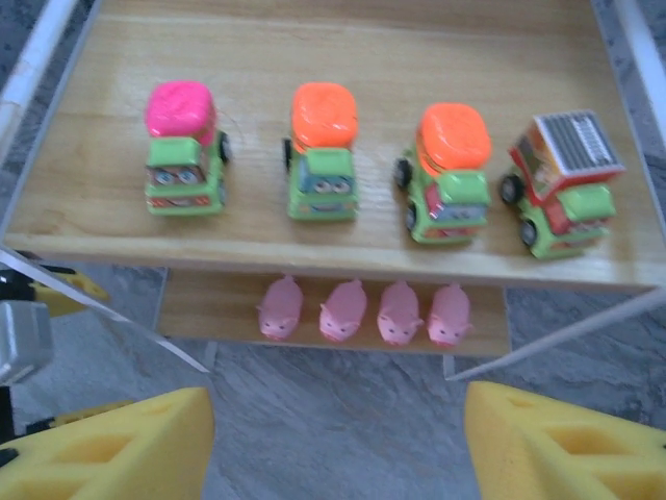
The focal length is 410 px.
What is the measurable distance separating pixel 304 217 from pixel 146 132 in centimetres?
9.2

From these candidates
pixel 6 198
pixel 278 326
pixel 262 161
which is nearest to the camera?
pixel 262 161

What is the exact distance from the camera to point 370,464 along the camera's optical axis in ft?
1.44

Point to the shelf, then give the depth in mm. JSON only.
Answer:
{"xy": [313, 63], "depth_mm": 216}

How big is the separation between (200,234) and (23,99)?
9.3 centimetres

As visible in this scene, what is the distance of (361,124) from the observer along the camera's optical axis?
0.657 ft

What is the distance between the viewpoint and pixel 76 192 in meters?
0.18

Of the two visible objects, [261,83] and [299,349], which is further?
[299,349]

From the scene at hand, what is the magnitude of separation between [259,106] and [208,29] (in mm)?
63

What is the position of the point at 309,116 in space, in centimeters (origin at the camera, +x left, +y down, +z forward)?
(1.0, -5.2, 15.6)

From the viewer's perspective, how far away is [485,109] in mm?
207

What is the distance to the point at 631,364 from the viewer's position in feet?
1.61

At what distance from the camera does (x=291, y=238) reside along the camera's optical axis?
174mm

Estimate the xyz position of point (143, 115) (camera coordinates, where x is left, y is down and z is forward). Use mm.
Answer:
(94, -67, 198)

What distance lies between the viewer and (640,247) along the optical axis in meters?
0.18

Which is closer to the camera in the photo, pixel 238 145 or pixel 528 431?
pixel 528 431

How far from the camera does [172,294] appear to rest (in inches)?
13.41
